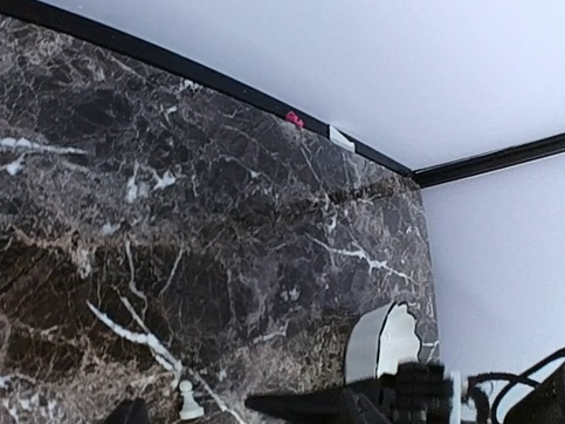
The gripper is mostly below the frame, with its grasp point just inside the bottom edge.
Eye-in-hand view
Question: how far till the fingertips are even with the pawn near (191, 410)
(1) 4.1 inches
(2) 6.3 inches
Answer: 1

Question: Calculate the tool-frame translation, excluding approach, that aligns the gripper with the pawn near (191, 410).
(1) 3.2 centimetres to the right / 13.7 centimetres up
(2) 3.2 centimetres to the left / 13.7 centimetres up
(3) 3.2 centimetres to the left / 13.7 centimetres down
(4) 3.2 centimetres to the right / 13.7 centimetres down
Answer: 3

